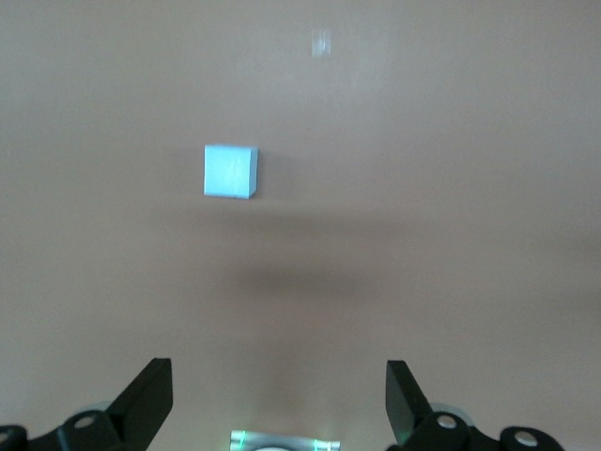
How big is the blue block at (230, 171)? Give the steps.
Physical size ≈ 6.5 cm
Edge pixels: (204, 170), (255, 173)
Size in pixels = √((255 − 204)² + (173 − 170)²) = 51 px
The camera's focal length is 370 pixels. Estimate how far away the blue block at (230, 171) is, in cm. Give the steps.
Depth = focal length × physical size ÷ size in pixels = 370 × 6.5 ÷ 51 = 47.2 cm
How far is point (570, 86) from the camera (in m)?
0.470
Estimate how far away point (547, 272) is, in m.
0.535
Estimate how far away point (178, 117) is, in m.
0.497
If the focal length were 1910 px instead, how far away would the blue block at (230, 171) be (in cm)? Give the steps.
Depth = focal length × physical size ÷ size in pixels = 1910 × 6.5 ÷ 51 = 243.4 cm
